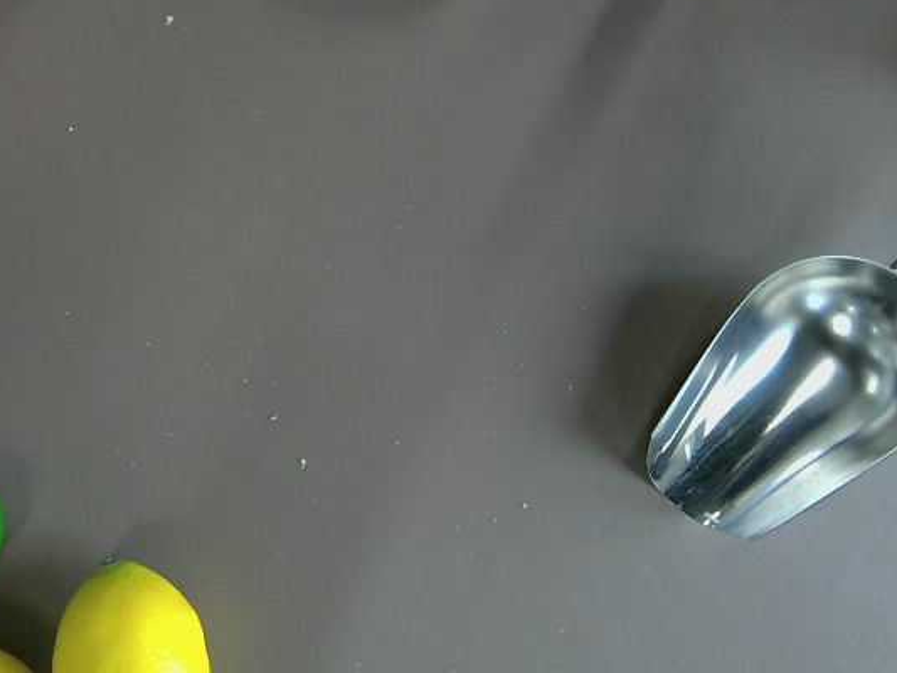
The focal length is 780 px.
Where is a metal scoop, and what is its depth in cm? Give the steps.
Location: (805, 391)
Opposite edges: (749, 295), (863, 470)
Size in the image = √((863 - 749)² + (470 - 295)²) = 209 px
Real size ≈ 9.6 cm
Depth = focal length × real size / size in the image = 780 × 9.6 / 209 = 35.8 cm
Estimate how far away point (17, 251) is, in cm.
41.9
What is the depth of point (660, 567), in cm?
38.5
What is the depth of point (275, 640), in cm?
38.3
